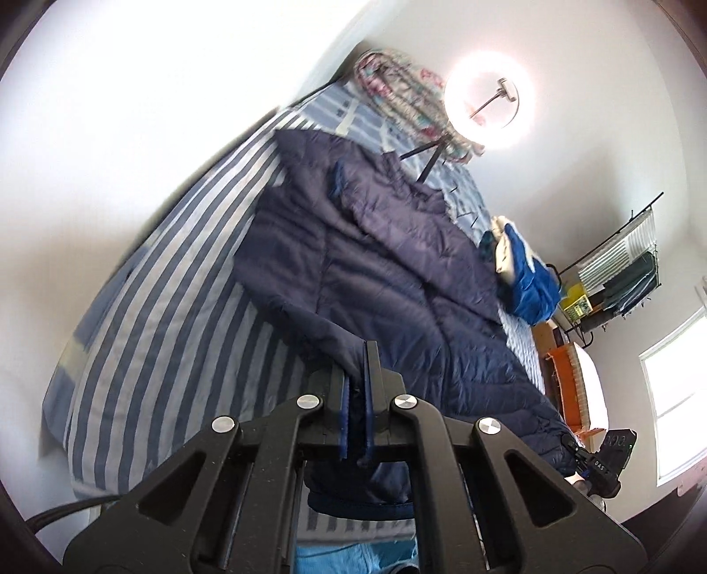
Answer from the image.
(1) distance camera the navy quilted jacket at (376, 265)
Report lengths in centimetres. No need to be exact.
Solution: 39 cm.
(2) I need to know: is the spot at (234, 194) over 10 cm from the camera? Return a boolean.
Solution: True
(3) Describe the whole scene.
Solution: A dark navy padded jacket is spread out on a bed with a striped cover, with black gripper parts in the foreground. A lit ring light on a stand and a bundle of patterned bedding are at the far end. To the right are some blue and cream fabric, a rack on the wall and a bright window.
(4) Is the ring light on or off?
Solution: The ring light is on and glowing brightly.
(5) How far from the camera would you say the spot at (155, 356) is, in centimetres? No need to be exact.
Solution: 18 cm.
(6) Give the depth of the blue-and-white striped bed cover at (155, 331) relative to the camera. Report lengths in centimetres. No need to be exact.
Solution: 19 cm.
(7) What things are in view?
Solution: Bed, striped cover, navy jacket, ring light, rolled patterned bedding, blue and cream fabric, wall rack, window, gripper.
